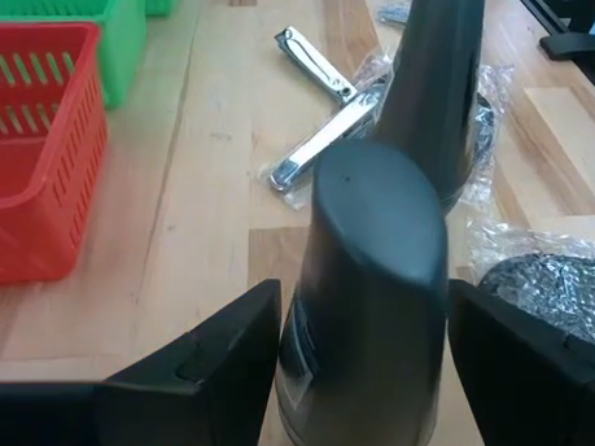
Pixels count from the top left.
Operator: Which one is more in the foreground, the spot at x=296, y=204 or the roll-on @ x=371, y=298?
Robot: Looks like the roll-on @ x=371, y=298.
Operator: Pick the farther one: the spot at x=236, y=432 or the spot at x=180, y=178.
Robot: The spot at x=180, y=178 lies farther out.
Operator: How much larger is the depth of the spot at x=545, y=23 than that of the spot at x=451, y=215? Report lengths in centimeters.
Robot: Just about 13.1 cm.
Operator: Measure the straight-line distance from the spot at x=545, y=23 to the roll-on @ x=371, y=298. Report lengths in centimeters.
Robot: The distance is about 37.1 cm.
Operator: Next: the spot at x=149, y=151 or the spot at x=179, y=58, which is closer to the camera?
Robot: Should be the spot at x=149, y=151.
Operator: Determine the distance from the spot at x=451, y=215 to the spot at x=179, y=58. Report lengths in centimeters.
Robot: ~20.5 cm
